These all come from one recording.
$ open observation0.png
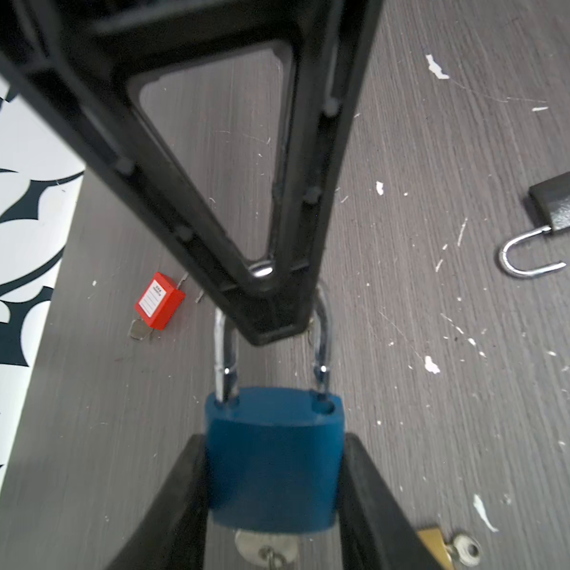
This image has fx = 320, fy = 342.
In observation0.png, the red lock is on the left.
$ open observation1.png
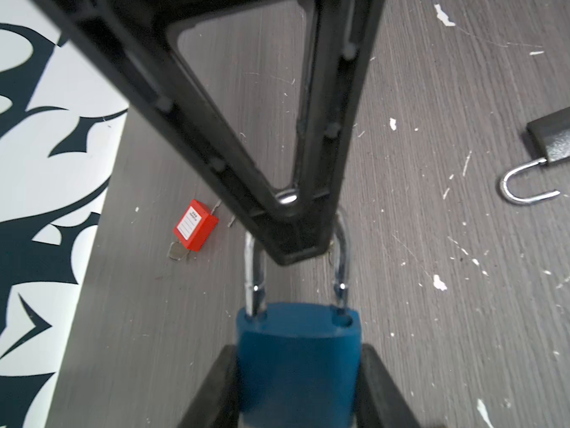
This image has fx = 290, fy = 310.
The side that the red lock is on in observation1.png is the left.
